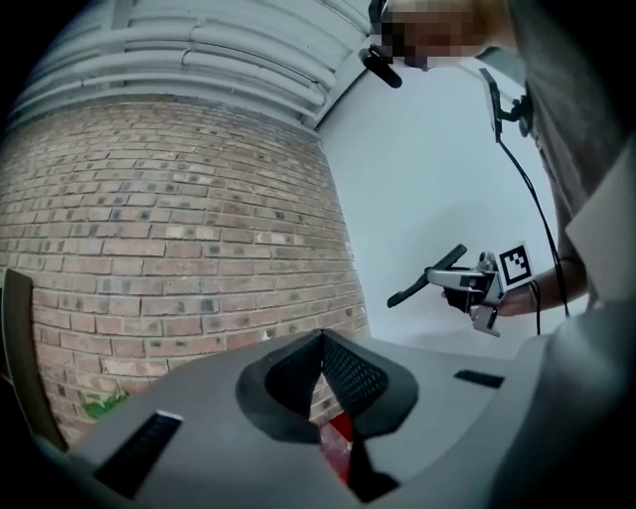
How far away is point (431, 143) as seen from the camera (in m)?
0.513

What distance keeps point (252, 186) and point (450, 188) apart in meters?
0.869

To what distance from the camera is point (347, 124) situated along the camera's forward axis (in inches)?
36.31

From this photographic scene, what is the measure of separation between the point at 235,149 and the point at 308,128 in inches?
34.02

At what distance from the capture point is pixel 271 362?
0.063 m

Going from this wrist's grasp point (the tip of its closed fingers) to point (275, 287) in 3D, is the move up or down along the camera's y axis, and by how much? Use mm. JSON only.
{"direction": "down", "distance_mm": 66}

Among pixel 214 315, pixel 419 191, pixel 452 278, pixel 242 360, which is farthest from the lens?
pixel 419 191

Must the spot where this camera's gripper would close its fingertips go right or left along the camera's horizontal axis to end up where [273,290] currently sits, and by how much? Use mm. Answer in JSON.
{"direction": "left", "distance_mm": 165}

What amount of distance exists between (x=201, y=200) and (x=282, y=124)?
0.943 m

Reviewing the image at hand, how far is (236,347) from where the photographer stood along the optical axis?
39.2cm

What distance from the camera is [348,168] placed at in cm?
91.2

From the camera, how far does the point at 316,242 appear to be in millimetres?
722

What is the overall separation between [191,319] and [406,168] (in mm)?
1077

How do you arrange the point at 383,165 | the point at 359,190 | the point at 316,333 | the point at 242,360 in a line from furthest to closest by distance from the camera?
the point at 359,190 → the point at 383,165 → the point at 316,333 → the point at 242,360

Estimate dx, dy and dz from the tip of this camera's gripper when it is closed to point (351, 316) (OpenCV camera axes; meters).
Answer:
(0.162, 0.248, 0.586)

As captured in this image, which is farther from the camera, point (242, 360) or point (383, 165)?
point (383, 165)

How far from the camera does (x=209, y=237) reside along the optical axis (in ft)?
1.481

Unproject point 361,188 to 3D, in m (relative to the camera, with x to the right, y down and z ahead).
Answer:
(0.266, -0.403, 0.834)

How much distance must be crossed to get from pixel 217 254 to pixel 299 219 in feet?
1.307

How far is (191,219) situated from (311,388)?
0.597 m

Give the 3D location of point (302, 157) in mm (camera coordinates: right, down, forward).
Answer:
(-95, -660, 900)

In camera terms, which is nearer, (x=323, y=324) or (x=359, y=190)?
(x=323, y=324)

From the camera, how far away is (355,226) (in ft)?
2.811

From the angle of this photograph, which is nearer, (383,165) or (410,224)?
(410,224)

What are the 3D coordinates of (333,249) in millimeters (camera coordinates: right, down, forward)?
(87, -34, 774)

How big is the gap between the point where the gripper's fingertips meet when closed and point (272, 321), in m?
0.448

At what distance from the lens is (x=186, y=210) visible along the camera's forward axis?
1.386ft
